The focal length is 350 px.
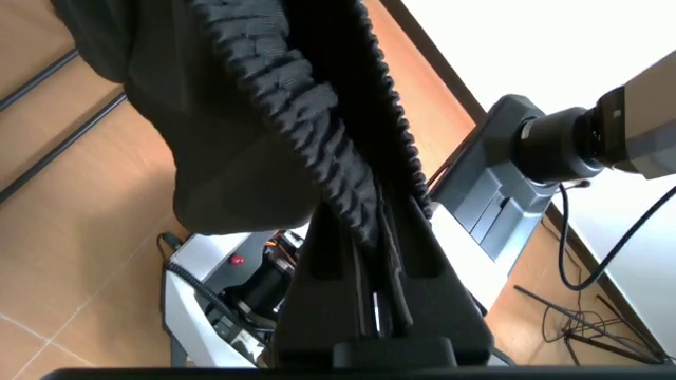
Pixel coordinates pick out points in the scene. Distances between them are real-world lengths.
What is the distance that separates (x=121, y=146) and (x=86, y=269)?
37.0 cm

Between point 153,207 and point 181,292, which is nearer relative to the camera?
point 181,292

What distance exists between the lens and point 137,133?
3.443ft

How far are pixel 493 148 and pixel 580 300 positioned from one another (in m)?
2.029

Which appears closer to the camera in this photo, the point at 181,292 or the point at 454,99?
the point at 181,292

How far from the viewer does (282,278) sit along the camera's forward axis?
974 millimetres

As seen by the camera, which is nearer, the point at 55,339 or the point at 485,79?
the point at 55,339

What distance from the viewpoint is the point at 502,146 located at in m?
0.422

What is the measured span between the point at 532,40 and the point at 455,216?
1.248 m

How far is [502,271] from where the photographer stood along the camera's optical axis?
403mm

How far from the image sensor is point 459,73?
1.568 meters

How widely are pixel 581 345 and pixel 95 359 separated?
7.462ft

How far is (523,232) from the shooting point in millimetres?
429

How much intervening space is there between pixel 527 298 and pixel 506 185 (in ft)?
5.434

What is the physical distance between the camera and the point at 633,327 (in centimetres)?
200.6

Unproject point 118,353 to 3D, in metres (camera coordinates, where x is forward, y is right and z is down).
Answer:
(0.994, -0.639, 0.486)

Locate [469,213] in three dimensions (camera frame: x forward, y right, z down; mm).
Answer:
(395, 152, 30)

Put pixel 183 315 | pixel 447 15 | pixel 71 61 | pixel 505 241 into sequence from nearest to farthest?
1. pixel 505 241
2. pixel 183 315
3. pixel 71 61
4. pixel 447 15

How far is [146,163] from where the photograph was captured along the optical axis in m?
1.055

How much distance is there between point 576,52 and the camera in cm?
125.0

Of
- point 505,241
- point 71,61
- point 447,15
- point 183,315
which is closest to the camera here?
point 505,241

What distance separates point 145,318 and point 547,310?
1.893 m

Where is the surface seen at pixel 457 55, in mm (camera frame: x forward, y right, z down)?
(1516, 530, -582)
